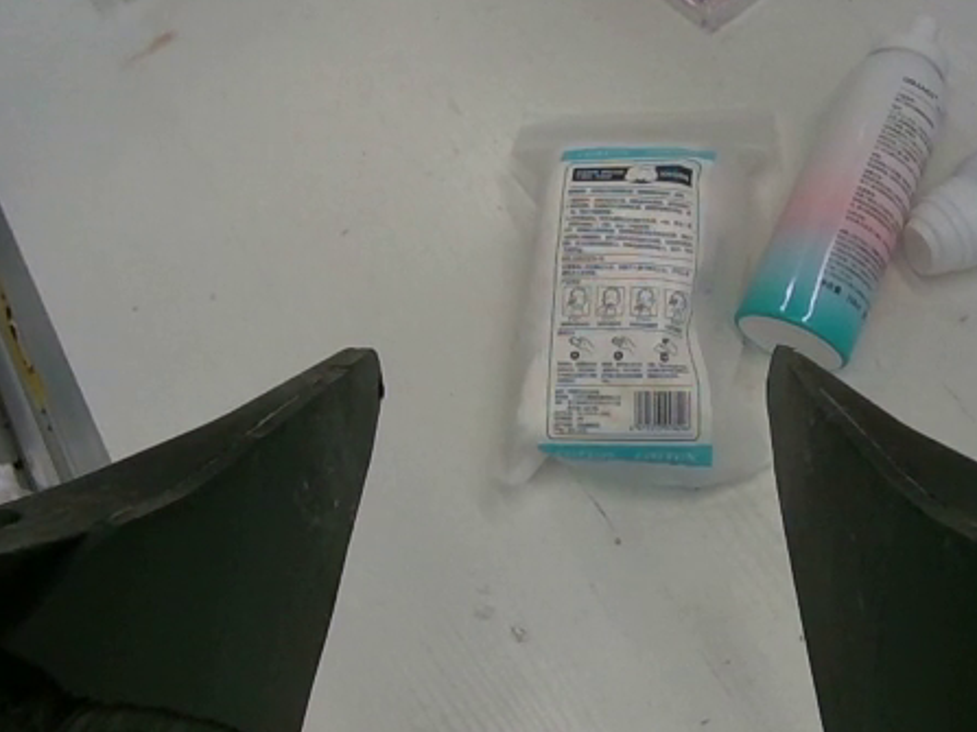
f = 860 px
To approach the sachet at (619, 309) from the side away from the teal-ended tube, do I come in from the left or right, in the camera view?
Left
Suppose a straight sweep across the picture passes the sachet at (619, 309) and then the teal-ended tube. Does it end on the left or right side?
Right
